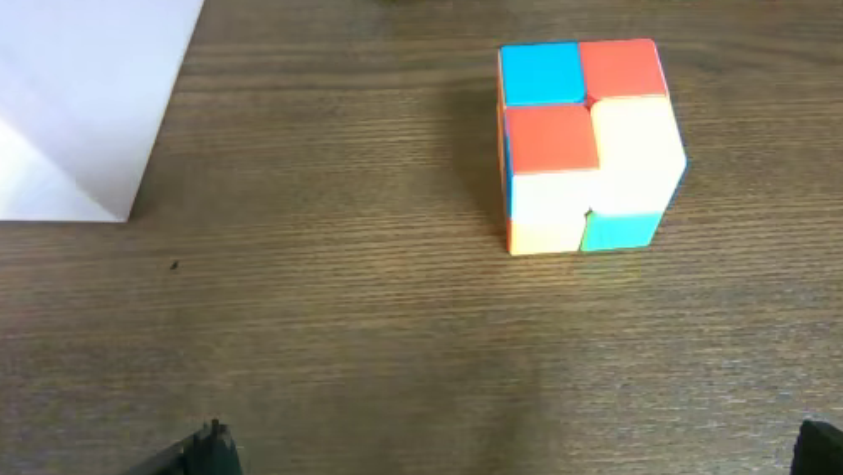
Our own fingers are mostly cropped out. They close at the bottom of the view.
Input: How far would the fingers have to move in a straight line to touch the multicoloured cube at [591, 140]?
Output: That's about 0.094 m.
